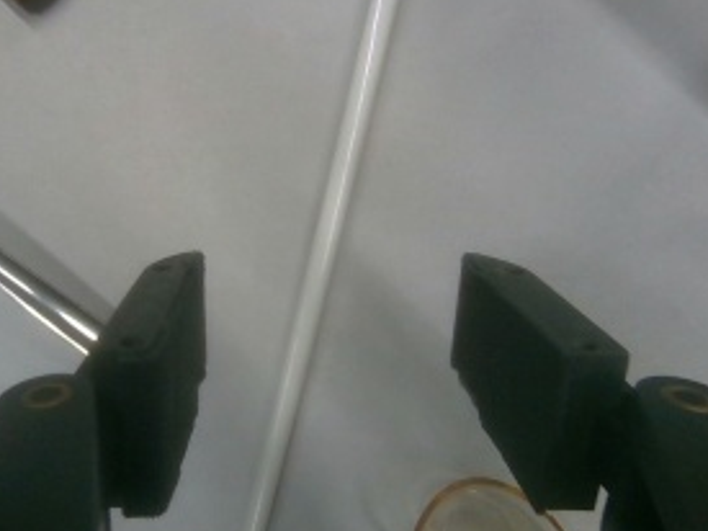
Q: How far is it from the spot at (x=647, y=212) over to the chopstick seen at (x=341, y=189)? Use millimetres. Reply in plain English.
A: Approximately 74 millimetres.
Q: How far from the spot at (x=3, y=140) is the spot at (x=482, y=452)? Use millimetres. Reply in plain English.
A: About 148 millimetres apart.
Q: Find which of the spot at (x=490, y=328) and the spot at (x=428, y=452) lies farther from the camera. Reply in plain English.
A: Probably the spot at (x=428, y=452).
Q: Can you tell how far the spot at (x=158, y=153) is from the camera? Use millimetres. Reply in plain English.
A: The spot at (x=158, y=153) sits about 142 millimetres away.
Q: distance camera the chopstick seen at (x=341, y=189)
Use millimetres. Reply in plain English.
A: Roughly 143 millimetres from the viewpoint.
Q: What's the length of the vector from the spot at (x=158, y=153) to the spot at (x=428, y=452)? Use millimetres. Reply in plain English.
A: Close to 102 millimetres.
